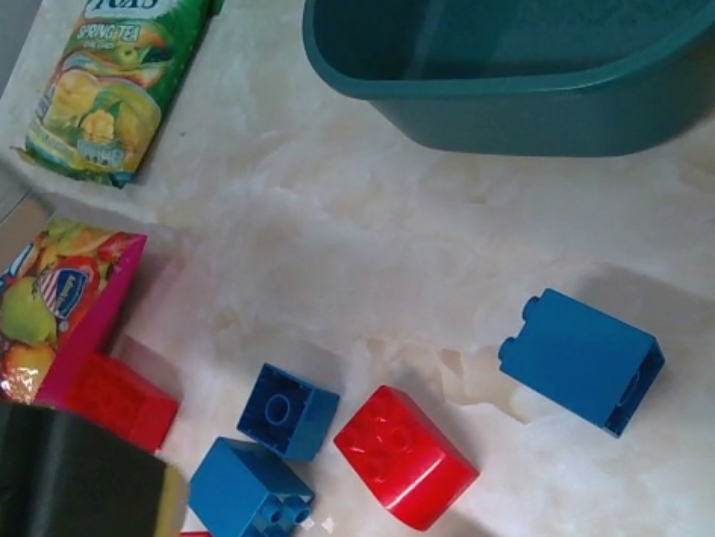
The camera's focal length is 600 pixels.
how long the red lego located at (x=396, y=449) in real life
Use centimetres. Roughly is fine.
5 cm
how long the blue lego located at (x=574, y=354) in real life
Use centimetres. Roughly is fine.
5 cm
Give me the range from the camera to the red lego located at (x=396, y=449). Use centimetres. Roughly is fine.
22 cm
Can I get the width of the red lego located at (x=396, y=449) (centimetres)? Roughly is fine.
3 cm
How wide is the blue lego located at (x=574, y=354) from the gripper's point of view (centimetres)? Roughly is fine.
3 cm
